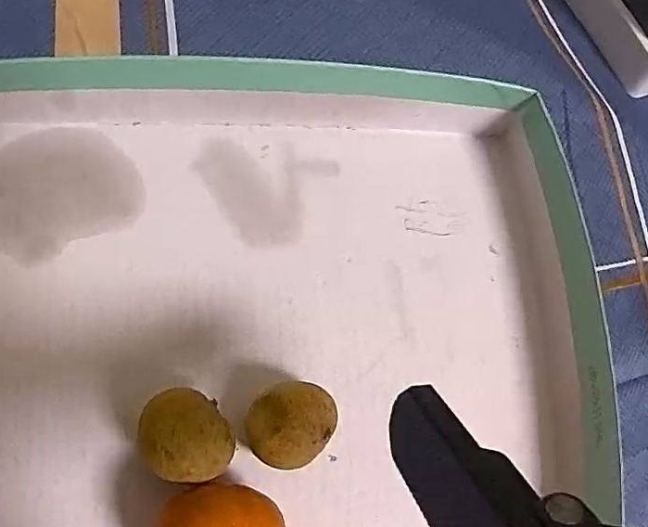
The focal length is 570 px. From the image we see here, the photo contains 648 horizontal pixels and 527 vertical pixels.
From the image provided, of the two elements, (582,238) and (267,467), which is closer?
(267,467)

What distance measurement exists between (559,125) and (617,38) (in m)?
0.08

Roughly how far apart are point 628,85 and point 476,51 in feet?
0.34

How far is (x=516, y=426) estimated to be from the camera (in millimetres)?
183

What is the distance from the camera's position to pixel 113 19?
195mm

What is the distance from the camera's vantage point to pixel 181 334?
165 millimetres

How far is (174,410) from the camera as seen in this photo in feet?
0.45

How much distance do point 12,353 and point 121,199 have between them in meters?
0.06

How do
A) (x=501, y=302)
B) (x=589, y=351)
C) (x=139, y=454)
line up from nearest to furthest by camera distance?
(x=139, y=454), (x=589, y=351), (x=501, y=302)

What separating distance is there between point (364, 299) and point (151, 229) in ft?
0.24

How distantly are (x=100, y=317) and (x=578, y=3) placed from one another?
11.49 inches

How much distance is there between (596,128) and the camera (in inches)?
9.49

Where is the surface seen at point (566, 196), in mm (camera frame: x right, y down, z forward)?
(88, -22, 190)

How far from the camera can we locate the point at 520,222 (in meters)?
0.21

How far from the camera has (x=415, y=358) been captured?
18.2cm

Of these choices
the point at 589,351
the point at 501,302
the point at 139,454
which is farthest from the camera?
the point at 501,302

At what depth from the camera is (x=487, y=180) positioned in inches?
8.43

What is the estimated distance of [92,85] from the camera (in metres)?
0.17

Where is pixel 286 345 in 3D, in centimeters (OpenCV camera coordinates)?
(-1.1, 2.5, 17.2)

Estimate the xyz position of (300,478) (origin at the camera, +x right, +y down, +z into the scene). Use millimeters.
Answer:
(-4, 63, 160)

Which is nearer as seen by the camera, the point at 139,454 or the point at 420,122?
the point at 139,454

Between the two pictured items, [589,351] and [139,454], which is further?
[589,351]

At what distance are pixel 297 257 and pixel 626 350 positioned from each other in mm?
142
